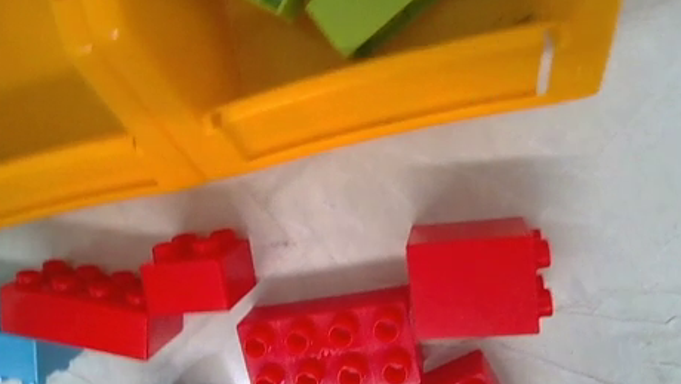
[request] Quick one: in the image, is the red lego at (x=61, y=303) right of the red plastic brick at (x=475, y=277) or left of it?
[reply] Left.
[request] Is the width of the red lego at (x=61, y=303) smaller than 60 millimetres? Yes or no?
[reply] Yes.
